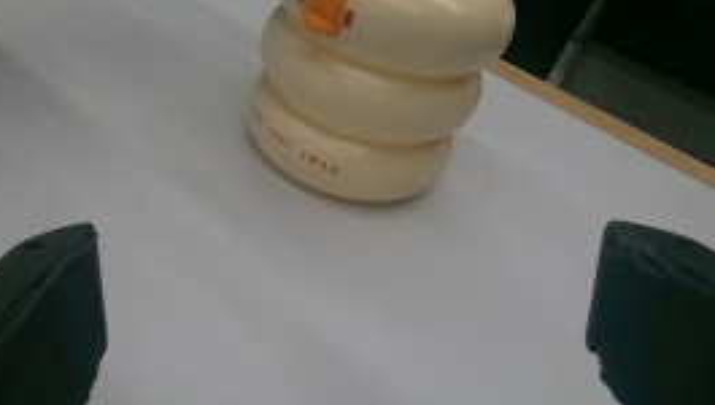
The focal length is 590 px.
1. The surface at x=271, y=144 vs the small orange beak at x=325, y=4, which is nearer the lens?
The small orange beak at x=325, y=4, I think.
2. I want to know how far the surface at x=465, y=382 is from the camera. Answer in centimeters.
Estimated at 21.3 cm.
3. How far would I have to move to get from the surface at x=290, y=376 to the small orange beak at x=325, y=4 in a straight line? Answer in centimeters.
Around 13.4 cm.
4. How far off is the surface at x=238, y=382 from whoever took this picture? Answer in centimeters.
Looks like 18.1 cm.
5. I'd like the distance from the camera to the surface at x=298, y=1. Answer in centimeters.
That's 22.7 cm.
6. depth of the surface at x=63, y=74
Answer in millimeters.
Looks like 282 mm.
